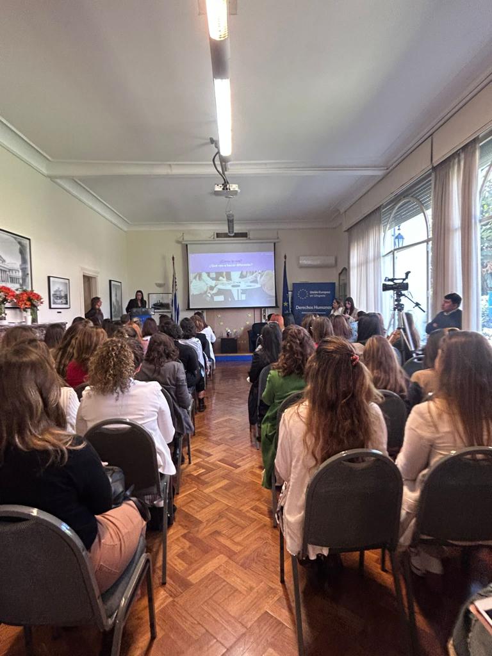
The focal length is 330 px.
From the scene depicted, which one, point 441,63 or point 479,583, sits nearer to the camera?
point 479,583

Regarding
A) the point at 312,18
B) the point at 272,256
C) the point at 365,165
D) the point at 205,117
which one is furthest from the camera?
the point at 272,256

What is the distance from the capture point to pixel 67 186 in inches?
224

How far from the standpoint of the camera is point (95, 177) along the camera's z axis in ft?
17.4

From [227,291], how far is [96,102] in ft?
19.9

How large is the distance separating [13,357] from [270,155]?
195 inches

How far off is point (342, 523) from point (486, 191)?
158 inches

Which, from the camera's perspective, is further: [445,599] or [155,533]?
[155,533]

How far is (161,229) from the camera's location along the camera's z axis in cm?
934

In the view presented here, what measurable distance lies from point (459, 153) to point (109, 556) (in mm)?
4924

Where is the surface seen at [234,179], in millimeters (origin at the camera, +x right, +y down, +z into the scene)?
(-214, -2683, 5984)

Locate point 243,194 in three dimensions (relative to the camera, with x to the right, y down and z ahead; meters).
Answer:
(-0.06, -2.80, 6.95)

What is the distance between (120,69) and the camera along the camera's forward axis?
306 cm

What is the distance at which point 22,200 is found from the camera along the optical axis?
4512 mm

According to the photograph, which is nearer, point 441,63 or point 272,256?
point 441,63

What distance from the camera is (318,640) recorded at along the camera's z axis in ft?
4.61

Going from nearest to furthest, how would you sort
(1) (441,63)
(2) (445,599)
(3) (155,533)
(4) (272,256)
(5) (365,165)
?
(2) (445,599), (3) (155,533), (1) (441,63), (5) (365,165), (4) (272,256)

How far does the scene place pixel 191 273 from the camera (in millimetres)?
9328

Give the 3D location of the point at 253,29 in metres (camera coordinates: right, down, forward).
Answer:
(0.06, -2.39, 2.65)

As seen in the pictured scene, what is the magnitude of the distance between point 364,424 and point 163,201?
7101 mm

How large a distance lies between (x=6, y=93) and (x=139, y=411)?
3.76m

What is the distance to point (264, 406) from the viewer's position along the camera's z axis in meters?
2.73

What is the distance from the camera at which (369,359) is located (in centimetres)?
223
